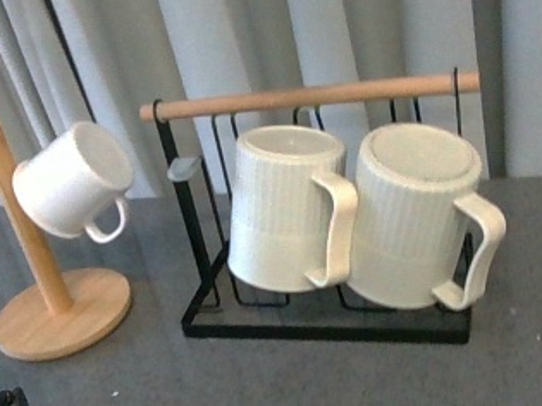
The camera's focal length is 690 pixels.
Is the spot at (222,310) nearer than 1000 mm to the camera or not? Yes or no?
yes
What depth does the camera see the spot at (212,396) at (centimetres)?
49.9 cm
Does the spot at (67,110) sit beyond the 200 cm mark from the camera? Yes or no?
no
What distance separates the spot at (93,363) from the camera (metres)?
0.563 m
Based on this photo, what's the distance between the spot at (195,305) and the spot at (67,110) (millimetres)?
302 mm
